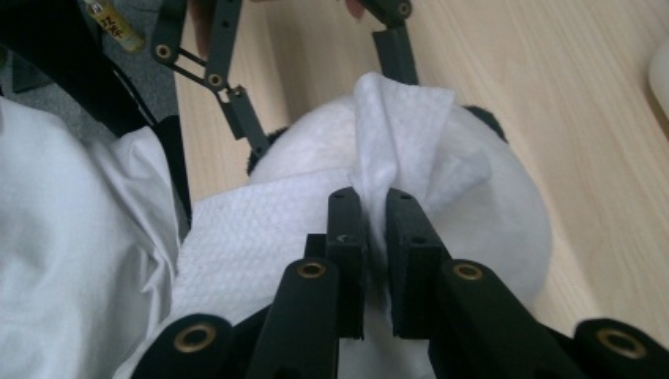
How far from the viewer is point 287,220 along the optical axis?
0.10 m

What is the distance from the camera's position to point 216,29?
144 millimetres

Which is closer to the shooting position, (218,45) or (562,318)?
(218,45)

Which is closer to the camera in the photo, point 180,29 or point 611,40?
point 180,29

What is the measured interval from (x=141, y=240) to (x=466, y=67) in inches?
11.78

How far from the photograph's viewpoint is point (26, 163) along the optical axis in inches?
11.79

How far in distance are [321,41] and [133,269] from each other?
0.24 m

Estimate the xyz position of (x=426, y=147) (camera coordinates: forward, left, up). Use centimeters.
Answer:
(11.2, -3.0, 1.4)

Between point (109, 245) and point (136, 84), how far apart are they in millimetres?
995

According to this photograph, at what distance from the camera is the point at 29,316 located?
0.801ft

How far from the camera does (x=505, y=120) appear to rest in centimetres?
23.6

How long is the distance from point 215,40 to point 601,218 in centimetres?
24.2

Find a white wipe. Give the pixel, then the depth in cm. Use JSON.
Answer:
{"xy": [395, 149], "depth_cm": 10.3}

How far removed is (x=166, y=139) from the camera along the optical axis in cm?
35.1

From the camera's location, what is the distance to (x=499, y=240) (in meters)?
0.11

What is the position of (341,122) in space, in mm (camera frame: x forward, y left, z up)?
(114, -2, 22)

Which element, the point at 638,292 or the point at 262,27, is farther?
the point at 262,27

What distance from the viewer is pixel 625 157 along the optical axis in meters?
0.22
